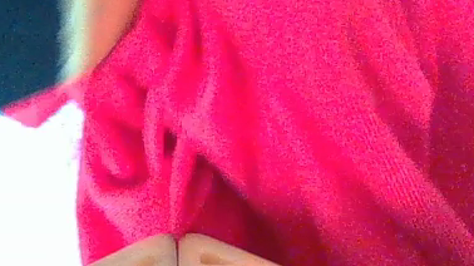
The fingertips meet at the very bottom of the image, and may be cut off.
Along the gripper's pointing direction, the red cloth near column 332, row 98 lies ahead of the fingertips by 0.010 meters.
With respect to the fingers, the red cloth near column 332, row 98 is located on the right.
